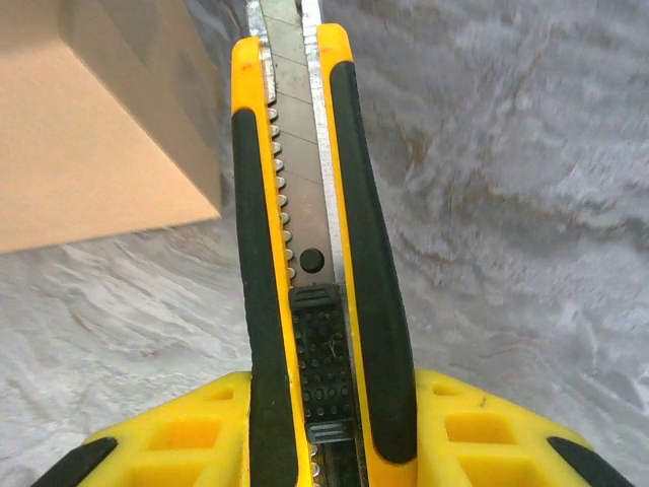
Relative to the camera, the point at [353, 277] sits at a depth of 8.2 cm.
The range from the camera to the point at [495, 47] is 32.1 cm.
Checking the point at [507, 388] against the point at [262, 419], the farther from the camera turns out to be the point at [507, 388].
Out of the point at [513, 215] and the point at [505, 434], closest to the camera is the point at [505, 434].
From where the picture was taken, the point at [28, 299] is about 28.5 cm away.
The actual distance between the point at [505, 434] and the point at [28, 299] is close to 33.0 cm.
